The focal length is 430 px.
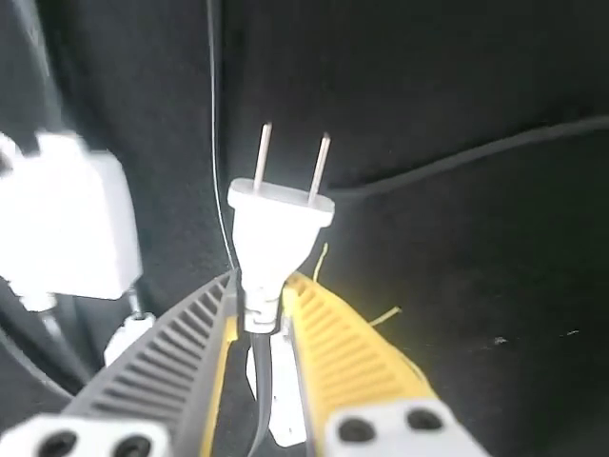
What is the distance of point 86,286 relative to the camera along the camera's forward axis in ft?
0.511

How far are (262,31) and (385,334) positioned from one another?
0.441ft

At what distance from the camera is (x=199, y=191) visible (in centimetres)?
16.5

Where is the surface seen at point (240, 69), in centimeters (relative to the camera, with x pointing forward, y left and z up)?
(14.6, 1.8, 5.2)

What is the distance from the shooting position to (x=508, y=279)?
0.599ft

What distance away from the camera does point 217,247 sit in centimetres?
17.5

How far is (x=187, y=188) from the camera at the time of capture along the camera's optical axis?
16.4 cm

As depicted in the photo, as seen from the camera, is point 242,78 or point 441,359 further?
point 441,359

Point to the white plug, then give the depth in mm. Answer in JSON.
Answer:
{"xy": [278, 229], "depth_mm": 116}

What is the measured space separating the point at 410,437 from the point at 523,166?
12.5cm

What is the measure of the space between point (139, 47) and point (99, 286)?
8.3 cm

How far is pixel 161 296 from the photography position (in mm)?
184

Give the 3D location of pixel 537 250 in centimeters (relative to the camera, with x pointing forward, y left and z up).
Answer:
(17.7, -9.9, -1.1)

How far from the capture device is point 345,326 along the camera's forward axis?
10.4 centimetres

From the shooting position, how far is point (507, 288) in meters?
0.184

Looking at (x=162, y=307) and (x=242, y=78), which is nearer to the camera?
(x=242, y=78)

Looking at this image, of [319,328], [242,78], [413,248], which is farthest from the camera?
[413,248]
